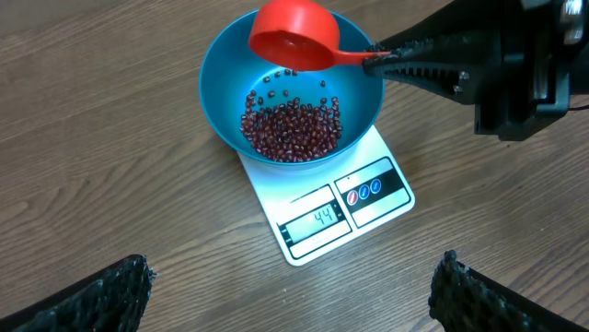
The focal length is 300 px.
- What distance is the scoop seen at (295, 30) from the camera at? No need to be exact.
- That's 0.19 m.
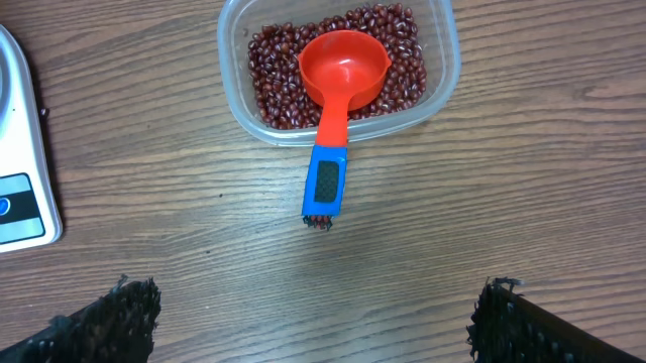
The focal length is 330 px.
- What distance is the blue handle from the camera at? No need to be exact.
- That's 0.20 m.
